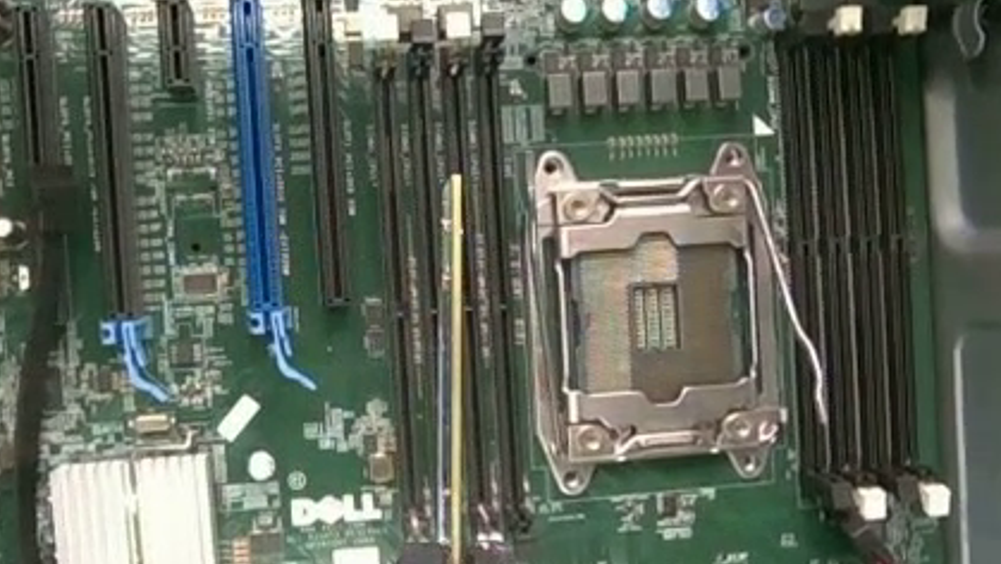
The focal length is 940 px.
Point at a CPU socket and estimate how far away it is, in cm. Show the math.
Position in the image: (651, 278)
Endpoints: (644, 179), (662, 458)
Size in pixels = √((662 - 644)² + (458 - 179)²) = 280 px
True size ≈ 8.4 cm
Distance = focal length × true size / size in pixels = 940 × 8.4 / 280 = 28.2 cm
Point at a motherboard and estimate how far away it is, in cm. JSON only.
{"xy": [259, 58], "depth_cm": 27.1}
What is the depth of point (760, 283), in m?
0.287
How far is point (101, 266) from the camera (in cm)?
27.2
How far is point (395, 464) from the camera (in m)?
0.281
